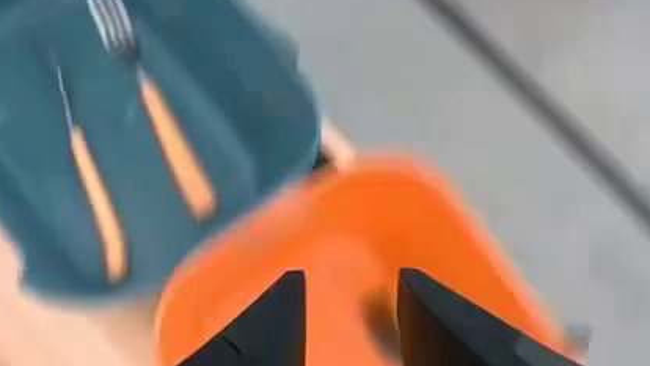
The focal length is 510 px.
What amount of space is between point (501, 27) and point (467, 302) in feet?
5.669

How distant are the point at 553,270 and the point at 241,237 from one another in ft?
4.370

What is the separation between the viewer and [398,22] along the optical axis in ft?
5.108

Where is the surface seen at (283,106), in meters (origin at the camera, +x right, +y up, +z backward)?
(-0.027, 0.049, -0.327)

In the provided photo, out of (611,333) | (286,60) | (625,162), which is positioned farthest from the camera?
(625,162)

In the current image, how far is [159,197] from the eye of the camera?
1.224 ft

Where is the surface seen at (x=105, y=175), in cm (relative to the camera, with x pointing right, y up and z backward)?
(-16.1, 0.6, -36.9)

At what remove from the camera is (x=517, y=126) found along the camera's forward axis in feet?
5.037

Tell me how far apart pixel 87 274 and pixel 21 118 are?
0.420ft

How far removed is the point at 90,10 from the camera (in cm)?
40.6

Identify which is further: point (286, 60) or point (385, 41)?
point (385, 41)

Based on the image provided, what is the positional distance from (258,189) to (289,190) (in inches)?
4.45

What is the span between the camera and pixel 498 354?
6.9cm

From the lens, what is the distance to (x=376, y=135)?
4.626 feet

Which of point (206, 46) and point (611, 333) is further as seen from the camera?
point (611, 333)

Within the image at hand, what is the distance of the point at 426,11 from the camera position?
1597mm

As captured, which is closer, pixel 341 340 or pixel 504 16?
pixel 341 340

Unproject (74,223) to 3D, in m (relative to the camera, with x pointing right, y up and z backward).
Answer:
(-0.177, -0.029, -0.352)

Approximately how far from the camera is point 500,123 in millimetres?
1525

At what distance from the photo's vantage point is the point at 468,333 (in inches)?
2.96

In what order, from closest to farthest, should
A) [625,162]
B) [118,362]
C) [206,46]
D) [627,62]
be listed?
1. [118,362]
2. [206,46]
3. [625,162]
4. [627,62]

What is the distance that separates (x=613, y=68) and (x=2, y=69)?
181.3 cm

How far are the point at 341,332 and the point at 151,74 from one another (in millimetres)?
247
